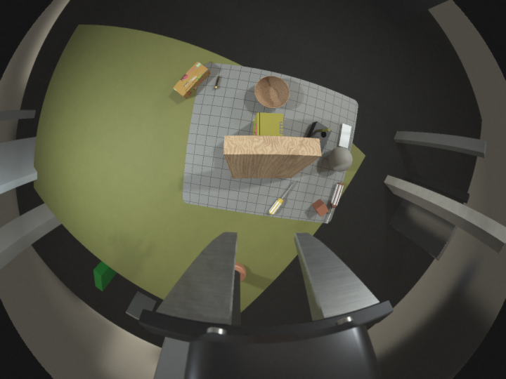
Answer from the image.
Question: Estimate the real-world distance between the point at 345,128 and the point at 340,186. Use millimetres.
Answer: 167

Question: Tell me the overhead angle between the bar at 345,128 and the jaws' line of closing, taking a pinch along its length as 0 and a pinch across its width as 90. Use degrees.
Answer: 83

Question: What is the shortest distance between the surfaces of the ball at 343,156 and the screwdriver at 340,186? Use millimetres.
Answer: 42

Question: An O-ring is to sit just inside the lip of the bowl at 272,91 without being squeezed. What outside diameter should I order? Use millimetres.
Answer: 82

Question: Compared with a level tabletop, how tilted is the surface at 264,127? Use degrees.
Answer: 0

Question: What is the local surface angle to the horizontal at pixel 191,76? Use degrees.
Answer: 0

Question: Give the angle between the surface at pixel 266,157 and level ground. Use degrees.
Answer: 66

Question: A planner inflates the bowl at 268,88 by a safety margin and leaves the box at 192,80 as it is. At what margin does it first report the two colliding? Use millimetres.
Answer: 125

